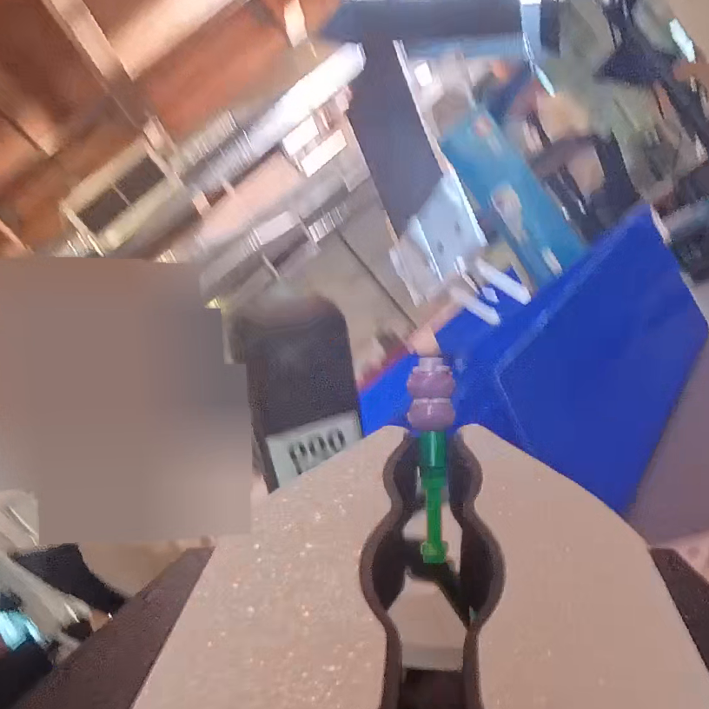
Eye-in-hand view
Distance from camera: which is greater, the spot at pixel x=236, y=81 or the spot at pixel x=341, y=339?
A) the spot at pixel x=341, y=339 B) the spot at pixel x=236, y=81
B)
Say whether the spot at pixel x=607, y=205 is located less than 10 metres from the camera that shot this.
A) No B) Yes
B)
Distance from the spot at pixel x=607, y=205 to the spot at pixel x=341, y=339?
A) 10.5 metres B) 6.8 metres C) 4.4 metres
C)
